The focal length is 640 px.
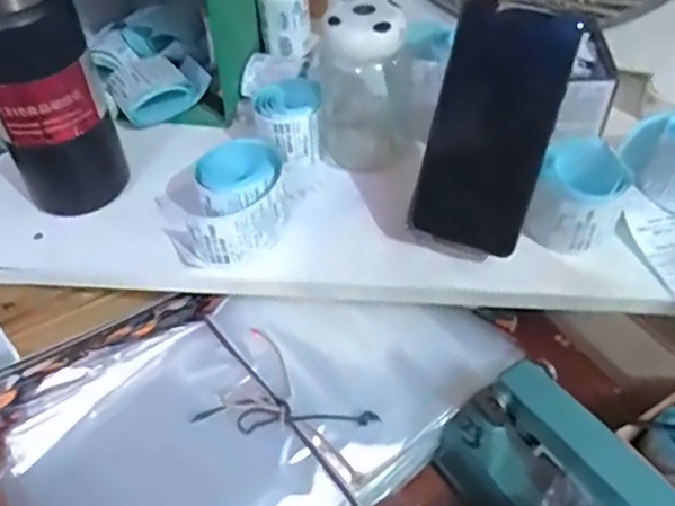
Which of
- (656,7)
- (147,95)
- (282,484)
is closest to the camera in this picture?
(282,484)

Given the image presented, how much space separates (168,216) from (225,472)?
20.4 cm

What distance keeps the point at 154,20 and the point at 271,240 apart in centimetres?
29.5

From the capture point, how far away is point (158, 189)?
1.768 feet

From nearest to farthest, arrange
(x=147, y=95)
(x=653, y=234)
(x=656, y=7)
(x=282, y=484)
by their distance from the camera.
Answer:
(x=282, y=484)
(x=653, y=234)
(x=656, y=7)
(x=147, y=95)

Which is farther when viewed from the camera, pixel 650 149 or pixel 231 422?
pixel 650 149

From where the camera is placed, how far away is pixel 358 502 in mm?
441

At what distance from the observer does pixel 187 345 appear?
502mm

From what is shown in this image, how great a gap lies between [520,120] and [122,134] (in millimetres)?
365

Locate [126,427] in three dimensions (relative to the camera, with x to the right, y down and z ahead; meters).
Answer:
(-0.151, 0.125, 0.460)

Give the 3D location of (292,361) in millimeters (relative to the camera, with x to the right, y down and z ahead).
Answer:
(-34, 80, 477)

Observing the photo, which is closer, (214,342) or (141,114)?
(214,342)

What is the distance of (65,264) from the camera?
509mm

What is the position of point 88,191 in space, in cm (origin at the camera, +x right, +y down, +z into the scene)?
(-23.7, -5.9, 60.6)

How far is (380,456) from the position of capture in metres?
0.439

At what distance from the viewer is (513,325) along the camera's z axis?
0.572m

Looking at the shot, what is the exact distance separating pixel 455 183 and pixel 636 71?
0.817ft

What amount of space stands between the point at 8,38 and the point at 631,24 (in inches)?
19.26

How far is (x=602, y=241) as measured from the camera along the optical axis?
468 millimetres

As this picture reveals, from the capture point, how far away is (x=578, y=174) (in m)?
0.493

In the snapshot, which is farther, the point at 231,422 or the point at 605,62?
the point at 605,62

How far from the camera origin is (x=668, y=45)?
21.60 inches

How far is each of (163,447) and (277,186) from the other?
201 mm
